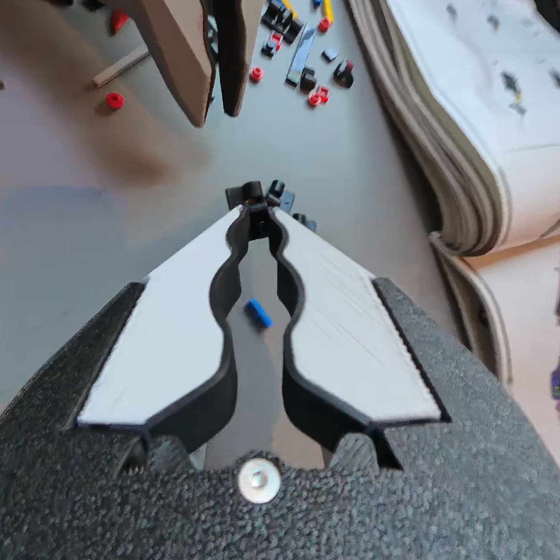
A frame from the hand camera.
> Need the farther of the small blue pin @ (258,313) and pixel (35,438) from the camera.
The more distant is the small blue pin @ (258,313).
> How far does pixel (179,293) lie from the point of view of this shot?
It's roughly 9 cm from the lens.
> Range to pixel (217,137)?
19 cm or so.
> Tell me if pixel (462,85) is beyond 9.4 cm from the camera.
yes
